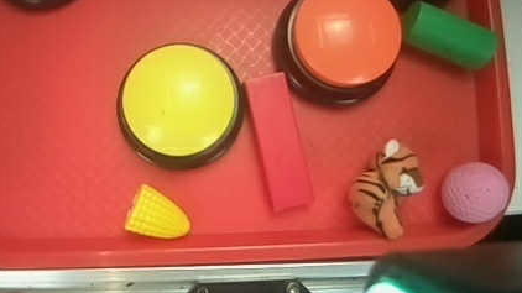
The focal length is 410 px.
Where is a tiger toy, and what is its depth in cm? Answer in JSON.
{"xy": [391, 178], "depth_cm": 25.6}
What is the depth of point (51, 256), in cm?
27.2
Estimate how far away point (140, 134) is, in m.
0.26
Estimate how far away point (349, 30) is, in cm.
25.8
